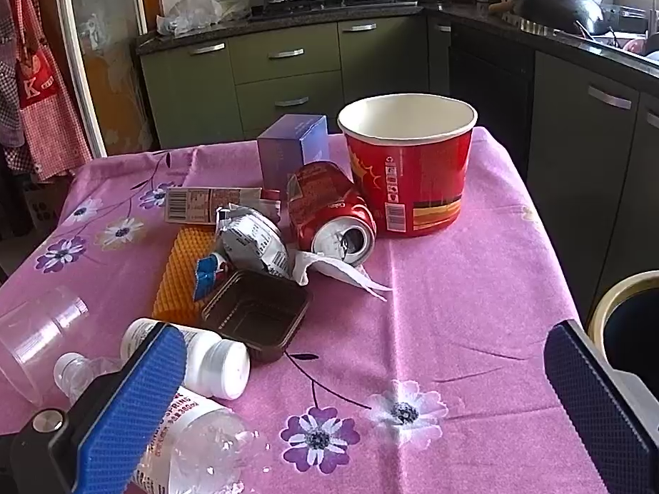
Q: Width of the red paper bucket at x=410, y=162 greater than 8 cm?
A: yes
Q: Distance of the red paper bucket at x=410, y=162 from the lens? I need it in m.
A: The camera is 0.375 m from the red paper bucket at x=410, y=162.
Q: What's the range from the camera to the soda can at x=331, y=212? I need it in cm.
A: Roughly 36.2 cm from the viewpoint.
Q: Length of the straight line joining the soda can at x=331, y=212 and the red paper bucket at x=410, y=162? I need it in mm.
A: About 80 mm.
